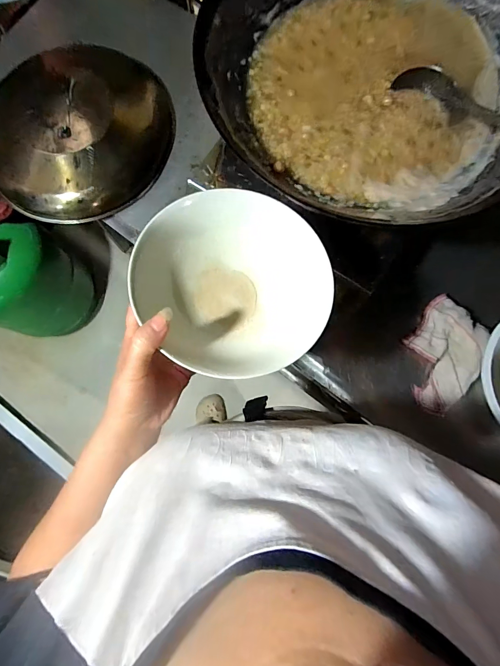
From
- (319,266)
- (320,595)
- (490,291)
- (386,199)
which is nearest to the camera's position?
(320,595)

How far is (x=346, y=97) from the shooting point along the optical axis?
0.419 meters

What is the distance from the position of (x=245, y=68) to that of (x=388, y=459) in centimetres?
45.3

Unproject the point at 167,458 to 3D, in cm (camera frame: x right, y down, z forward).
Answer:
(-6.3, 9.4, 27.1)

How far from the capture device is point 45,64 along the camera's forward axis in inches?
21.18

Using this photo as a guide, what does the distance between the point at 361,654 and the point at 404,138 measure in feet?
1.497

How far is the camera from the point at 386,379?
643 mm

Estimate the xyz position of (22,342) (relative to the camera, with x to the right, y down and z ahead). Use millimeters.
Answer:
(-929, 36, 1406)

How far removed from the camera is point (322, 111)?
0.415 meters

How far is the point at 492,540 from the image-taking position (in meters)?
0.215

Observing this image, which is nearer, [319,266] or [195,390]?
[319,266]

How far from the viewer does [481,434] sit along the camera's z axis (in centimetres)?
56.3

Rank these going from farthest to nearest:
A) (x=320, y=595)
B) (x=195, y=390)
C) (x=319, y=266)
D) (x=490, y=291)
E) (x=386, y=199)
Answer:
(x=195, y=390) → (x=490, y=291) → (x=386, y=199) → (x=319, y=266) → (x=320, y=595)

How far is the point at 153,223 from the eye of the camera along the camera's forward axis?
0.312 m

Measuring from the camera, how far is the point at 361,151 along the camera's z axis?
0.409 m

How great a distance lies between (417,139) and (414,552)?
1.354ft

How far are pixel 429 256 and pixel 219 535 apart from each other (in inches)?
21.82

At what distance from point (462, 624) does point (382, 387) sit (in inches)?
19.77

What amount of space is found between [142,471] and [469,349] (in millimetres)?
474

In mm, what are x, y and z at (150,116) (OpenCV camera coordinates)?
(-174, -378, 591)

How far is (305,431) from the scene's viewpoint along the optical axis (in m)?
0.292

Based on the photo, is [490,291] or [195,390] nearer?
[490,291]

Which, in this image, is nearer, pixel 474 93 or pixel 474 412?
pixel 474 93
